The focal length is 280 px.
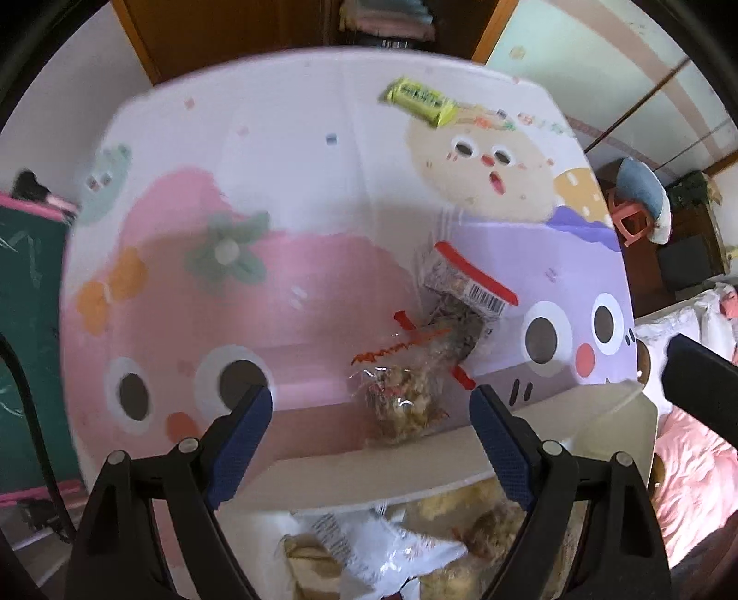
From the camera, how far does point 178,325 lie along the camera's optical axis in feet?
0.620

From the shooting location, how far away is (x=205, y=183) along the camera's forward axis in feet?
0.676

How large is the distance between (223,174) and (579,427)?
0.328 metres

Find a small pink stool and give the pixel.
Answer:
[632,222]

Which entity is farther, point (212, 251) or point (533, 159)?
point (533, 159)

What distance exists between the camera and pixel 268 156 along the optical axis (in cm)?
21.5

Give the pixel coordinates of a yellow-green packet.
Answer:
(420,99)

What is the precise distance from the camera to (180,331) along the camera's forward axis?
7.41 inches

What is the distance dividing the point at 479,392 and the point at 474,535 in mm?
141

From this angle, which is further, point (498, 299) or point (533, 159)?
point (533, 159)

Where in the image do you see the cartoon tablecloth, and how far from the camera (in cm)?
[295, 194], 21.2 cm

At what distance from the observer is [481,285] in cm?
21.5

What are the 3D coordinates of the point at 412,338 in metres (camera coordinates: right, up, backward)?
(0.033, -0.019, -0.204)

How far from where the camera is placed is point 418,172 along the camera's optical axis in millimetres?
225

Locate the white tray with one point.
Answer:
(600, 429)

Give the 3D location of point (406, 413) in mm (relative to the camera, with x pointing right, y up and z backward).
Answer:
(24, -62, -166)

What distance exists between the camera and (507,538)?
13.2cm

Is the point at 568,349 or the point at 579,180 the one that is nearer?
the point at 568,349

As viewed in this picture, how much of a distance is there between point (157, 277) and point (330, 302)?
6.05 inches

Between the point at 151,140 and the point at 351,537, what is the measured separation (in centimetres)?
41.0

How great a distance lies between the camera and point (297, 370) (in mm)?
194
